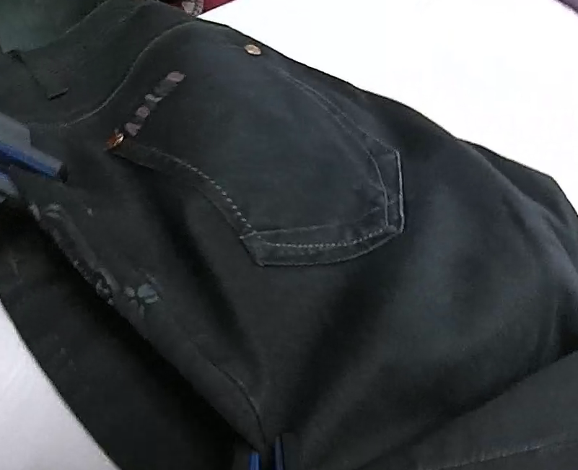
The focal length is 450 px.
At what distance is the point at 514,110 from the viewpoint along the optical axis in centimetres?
38.9

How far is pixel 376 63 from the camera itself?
393mm

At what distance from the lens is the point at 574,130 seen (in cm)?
39.7

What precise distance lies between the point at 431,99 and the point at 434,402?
0.29 meters

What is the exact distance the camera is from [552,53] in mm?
523

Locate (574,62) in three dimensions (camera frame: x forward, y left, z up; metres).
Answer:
(0.528, -0.412, 0.278)

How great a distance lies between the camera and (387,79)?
1.237ft

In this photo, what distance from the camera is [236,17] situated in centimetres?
42.6

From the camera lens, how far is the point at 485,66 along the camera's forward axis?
0.44 m

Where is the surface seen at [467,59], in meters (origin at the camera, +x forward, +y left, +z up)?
(0.437, -0.192, 0.200)

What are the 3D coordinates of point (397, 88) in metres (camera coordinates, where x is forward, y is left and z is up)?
(0.370, -0.094, 0.131)

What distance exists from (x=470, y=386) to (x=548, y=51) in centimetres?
57.6

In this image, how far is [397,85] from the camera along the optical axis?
373 mm

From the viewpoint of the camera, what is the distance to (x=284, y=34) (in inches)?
16.09
